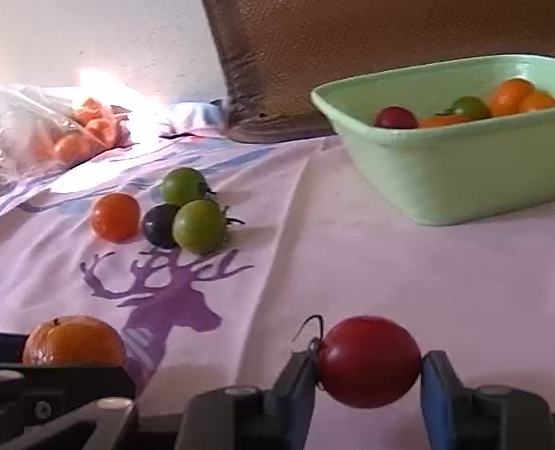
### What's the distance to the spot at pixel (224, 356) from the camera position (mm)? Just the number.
218

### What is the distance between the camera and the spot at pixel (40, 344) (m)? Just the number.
0.186

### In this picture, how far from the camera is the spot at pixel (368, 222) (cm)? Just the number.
29.5

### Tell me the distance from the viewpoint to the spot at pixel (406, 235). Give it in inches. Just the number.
10.7

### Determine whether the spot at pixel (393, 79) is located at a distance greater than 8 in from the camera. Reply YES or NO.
YES

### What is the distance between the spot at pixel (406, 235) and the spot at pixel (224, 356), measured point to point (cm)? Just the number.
10.9

